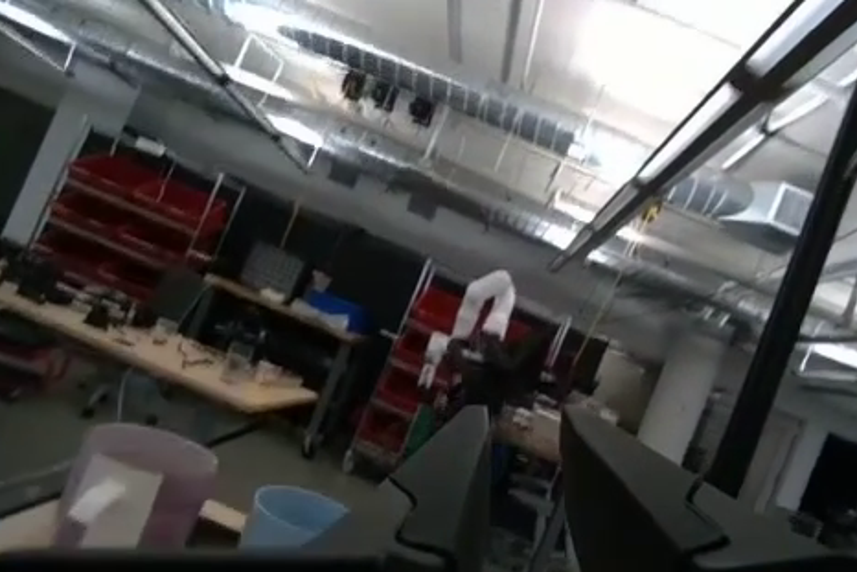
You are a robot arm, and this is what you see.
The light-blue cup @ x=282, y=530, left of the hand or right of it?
Left.

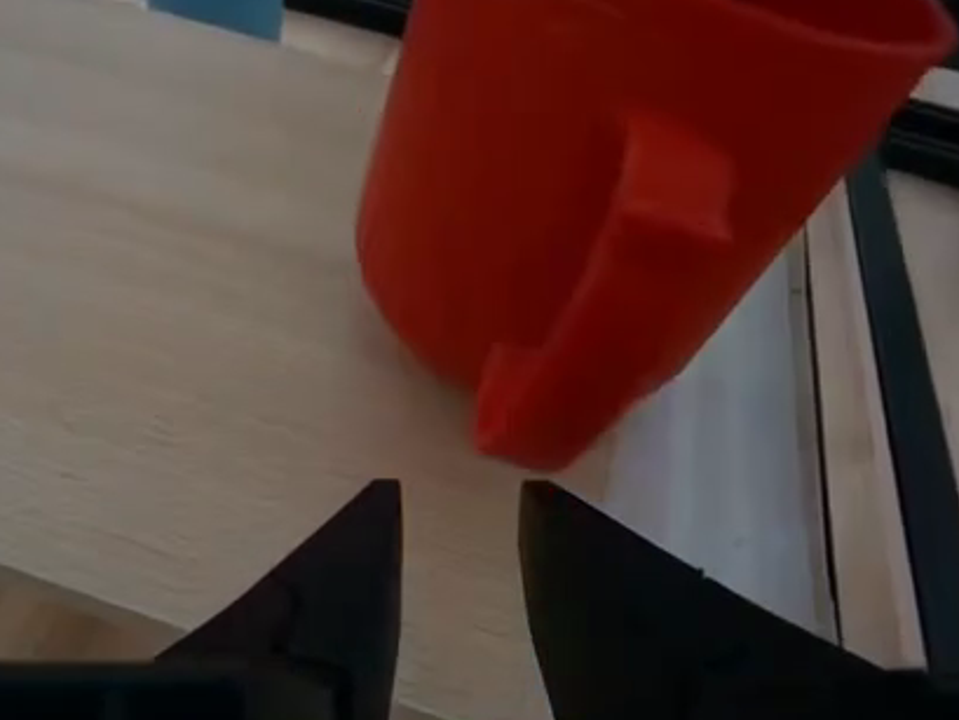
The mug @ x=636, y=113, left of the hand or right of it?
Right.

